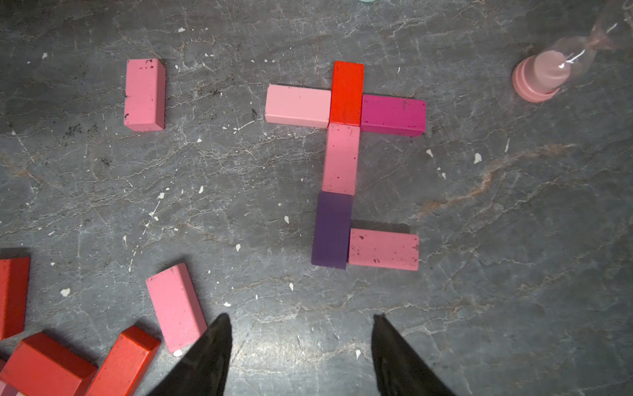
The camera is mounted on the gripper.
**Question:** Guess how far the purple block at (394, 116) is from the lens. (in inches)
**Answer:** 8.1 in

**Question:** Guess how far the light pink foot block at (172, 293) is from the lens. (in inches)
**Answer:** 7.3 in

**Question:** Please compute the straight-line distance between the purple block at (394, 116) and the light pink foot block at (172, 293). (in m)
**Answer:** 0.243 m

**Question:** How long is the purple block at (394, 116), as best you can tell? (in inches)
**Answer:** 2.4 in

